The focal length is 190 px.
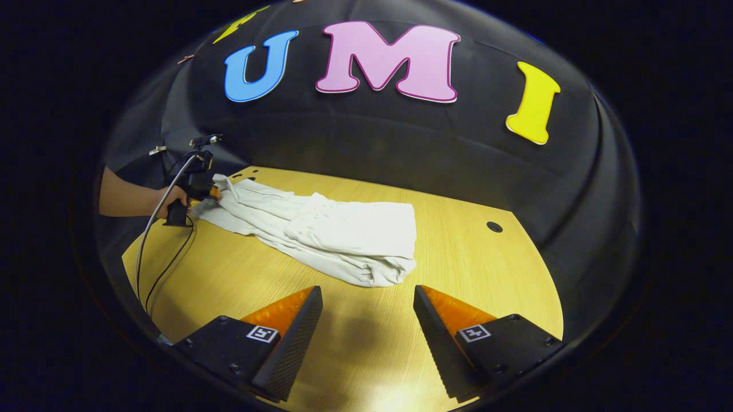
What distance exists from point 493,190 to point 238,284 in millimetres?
710

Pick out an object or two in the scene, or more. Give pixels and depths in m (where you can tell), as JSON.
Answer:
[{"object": "wooden table", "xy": [458, 274], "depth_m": 0.299}, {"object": "cable", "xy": [140, 250]}]

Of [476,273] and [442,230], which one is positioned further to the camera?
[442,230]

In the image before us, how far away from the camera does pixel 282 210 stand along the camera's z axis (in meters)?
0.41

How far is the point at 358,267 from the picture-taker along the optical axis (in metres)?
0.31

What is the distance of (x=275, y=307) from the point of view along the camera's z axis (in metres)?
0.10

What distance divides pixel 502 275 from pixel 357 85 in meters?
0.61

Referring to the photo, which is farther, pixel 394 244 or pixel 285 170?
pixel 285 170

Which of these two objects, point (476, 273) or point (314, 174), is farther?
point (314, 174)

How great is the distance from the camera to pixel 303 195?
1.616ft

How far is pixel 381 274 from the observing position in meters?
0.28

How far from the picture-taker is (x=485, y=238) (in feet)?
1.29

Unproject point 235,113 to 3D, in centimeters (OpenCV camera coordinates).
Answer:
(-51.1, -42.5, 47.0)

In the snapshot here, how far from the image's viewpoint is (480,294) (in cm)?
25.3

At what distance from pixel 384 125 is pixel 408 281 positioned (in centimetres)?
42.5

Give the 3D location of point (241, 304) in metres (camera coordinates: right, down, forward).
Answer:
(-0.199, 0.169, 0.201)

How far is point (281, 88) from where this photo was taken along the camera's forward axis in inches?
15.34

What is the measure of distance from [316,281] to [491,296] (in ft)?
1.04
